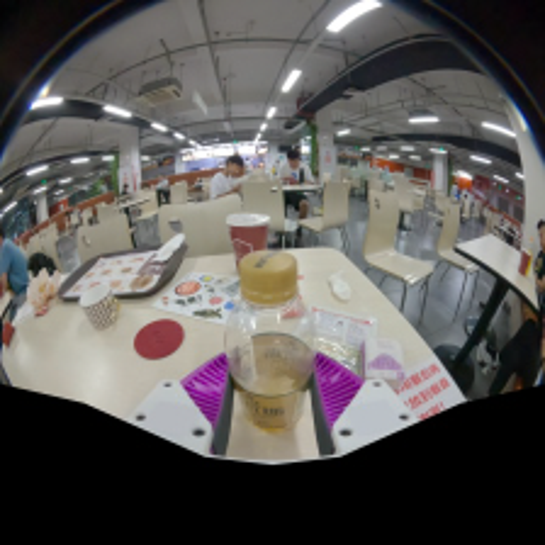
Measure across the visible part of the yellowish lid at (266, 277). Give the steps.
Real span: about 2.3 cm
Edges: (242, 277), (295, 277)
Span in pixels = 295 - 242 = 53 px
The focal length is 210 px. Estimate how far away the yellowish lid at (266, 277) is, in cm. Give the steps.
Distance from the camera = focal length * real span / span in pixels = 210 * 2.3 / 53 = 9.1 cm
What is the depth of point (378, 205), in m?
1.193
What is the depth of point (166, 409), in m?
0.066
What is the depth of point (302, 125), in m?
6.247
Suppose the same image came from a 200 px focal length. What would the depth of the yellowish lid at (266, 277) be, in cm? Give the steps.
Distance from the camera = focal length * real span / span in pixels = 200 * 2.3 / 53 = 8.7 cm
